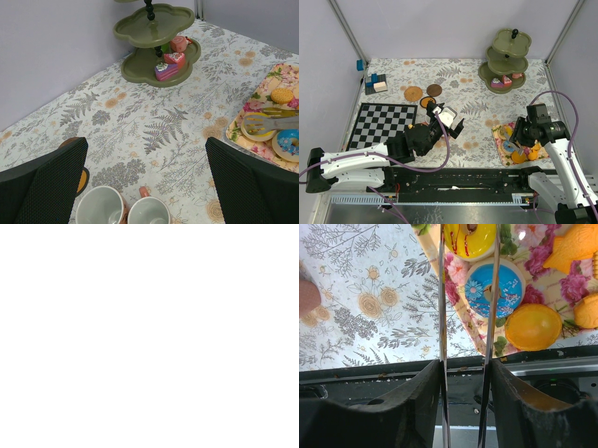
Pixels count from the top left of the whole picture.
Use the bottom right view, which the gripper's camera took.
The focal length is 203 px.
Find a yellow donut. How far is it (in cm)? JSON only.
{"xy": [470, 238], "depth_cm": 19.2}
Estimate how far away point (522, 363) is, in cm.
30.8
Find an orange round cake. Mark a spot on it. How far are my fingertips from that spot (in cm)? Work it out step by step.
Where the fingertips would meet: pixel (465, 363), depth: about 14.9 cm
Orange round cake: pixel (533, 326), depth: about 22.6 cm
Ahead = object depth - fingertip depth = 22.6 - 14.9 = 7.7 cm
Right of the fingertips: about 7.5 cm
Down from the fingertips: about -3.1 cm
Total distance = sqrt(ahead^2 + right^2 + down^2) = sqrt(7.7^2 + 7.5^2 + (-3.1)^2) = 11.2 cm
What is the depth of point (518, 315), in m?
0.225
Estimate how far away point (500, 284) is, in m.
0.212
